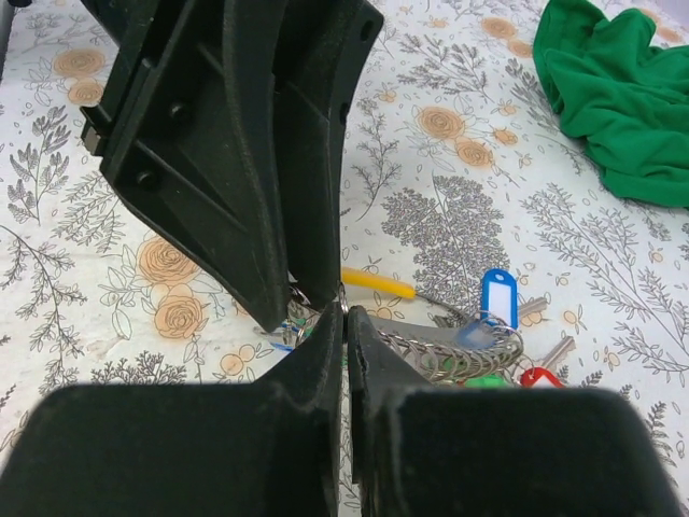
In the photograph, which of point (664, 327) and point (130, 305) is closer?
point (130, 305)

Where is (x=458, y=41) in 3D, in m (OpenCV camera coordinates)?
(0.110, -0.222, 0.418)

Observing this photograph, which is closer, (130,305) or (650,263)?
(130,305)

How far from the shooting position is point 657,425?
0.764 feet

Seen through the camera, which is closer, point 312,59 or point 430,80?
point 312,59

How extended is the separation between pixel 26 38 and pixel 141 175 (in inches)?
12.70

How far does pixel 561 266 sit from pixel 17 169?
1.219ft

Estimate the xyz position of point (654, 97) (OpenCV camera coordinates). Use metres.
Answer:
(0.239, -0.130, 0.325)

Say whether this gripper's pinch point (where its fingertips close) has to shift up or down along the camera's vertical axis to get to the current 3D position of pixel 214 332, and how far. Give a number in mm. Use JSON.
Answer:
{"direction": "down", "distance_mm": 20}

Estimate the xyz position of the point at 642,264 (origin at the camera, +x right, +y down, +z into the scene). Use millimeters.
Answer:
(206, 1, 293)

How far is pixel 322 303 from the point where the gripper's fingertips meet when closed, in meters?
0.033

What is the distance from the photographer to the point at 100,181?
28.1 cm

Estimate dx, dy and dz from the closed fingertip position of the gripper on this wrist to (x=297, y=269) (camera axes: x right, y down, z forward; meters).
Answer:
(-0.021, -0.016, 0.035)

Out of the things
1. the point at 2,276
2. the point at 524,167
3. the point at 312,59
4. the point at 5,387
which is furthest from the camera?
the point at 524,167

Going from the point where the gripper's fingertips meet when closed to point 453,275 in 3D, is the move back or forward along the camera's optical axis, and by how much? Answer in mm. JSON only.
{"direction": "forward", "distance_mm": 122}

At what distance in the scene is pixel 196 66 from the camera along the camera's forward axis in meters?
0.131

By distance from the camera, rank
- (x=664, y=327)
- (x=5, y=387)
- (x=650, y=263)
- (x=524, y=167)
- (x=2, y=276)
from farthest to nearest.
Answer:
1. (x=524, y=167)
2. (x=650, y=263)
3. (x=664, y=327)
4. (x=2, y=276)
5. (x=5, y=387)

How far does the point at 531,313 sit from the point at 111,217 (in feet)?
0.894

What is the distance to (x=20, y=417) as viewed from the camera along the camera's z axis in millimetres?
202

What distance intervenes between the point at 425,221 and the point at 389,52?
0.199m

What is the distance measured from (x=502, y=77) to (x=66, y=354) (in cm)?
40.9

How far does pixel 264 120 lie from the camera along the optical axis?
13.3cm

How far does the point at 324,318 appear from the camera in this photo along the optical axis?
12.7 cm

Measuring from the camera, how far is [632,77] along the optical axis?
13.40 inches

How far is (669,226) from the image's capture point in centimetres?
31.5

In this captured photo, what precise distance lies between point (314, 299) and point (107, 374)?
123mm

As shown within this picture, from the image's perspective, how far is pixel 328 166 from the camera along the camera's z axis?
0.556ft
